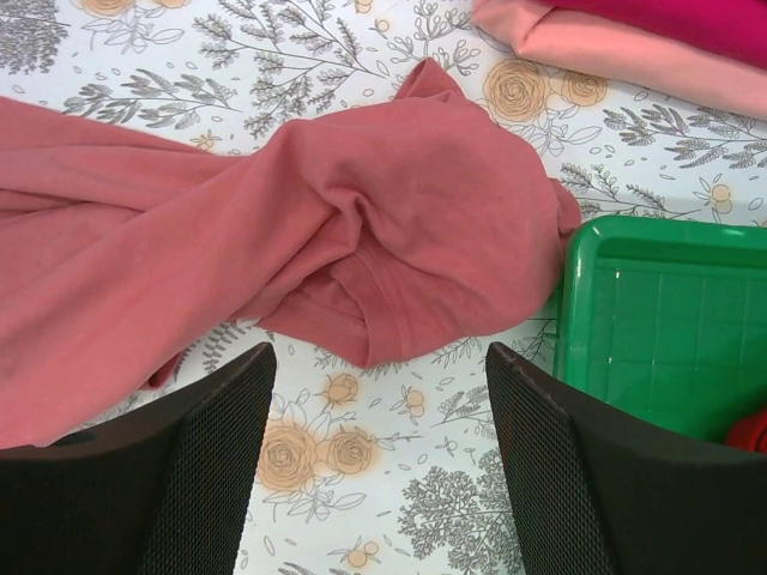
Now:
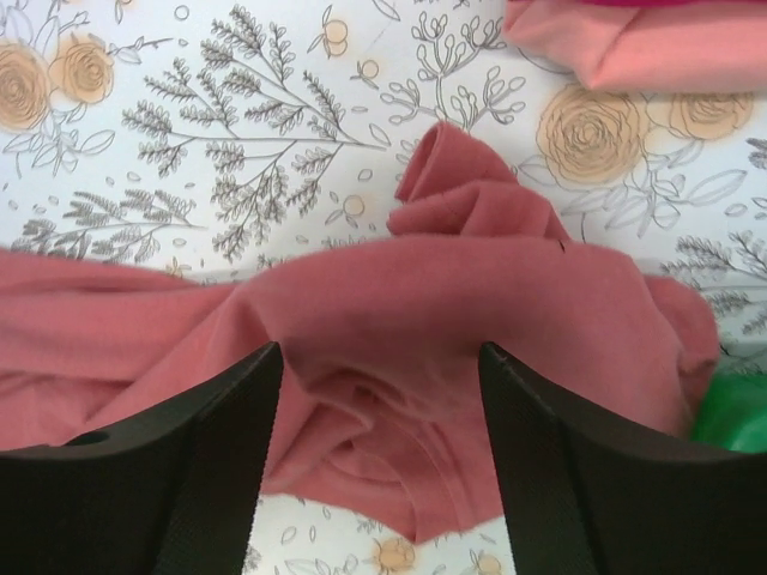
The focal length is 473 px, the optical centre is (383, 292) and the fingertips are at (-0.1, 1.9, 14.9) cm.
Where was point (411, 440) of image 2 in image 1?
[374, 284]
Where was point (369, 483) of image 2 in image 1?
[336, 314]
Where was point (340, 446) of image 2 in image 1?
[324, 273]
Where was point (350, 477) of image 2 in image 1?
[321, 307]
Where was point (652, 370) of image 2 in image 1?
[543, 216]
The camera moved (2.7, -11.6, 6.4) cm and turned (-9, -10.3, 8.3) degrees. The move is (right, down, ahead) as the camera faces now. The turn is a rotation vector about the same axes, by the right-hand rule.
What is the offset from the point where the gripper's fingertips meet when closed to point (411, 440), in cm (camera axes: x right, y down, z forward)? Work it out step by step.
Same point in image 1: (374, 284)
Lens distortion: small
Without the rotation = (374, 284) rotated by (9, 10.3, -8.3) degrees = (453, 203)
Disparity in y = 203 - 440 = -237 px
Pixels from centre = 203 - 292 = -89 px
Depth = (focal length × move down - pixels from centre × move ahead) / disparity = (473 × (-11.6) - (-89) × 6.4) / (-237) = (-5486.8 - (-569.6)) / (-237) = -4917.2 / (-237) = 20.7 cm
Right of the camera = (x - centre x) × depth / focal length = (411 - 383) × 20.7 / 473 = 1.2 cm
Down from the camera = (y - centre y) × depth / focal length = (440 - 292) × 20.7 / 473 = 6.5 cm
From the fingertips = (right, down, depth) - fingertips = (1.2, 6.5, 20.7) - (-0.1, 1.9, 14.9) = (1.3, 4.6, 5.8) cm
Between the fingers? no
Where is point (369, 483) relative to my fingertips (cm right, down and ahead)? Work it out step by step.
Same point in image 1: (336, 314)
Lens distortion: small
Without the rotation = (336, 314) rotated by (9, 10.3, -8.3) degrees = (419, 240)
Disparity in y = 240 - 483 = -243 px
Pixels from centre = 240 - 292 = -52 px
Depth = (focal length × move down - pixels from centre × move ahead) / disparity = (473 × (-11.6) - (-52) × 6.4) / (-243) = (-5486.8 - (-332.8)) / (-243) = -5154 / (-243) = 21.2 cm
Right of the camera = (x - centre x) × depth / focal length = (369 - 383) × 21.2 / 473 = -0.6 cm
Down from the camera = (y - centre y) × depth / focal length = (483 - 292) × 21.2 / 473 = 8.6 cm
From the fingertips = (right, down, depth) - fingertips = (-0.6, 8.6, 21.2) - (-0.1, 1.9, 14.9) = (-0.5, 6.7, 6.3) cm
Between the fingers? no
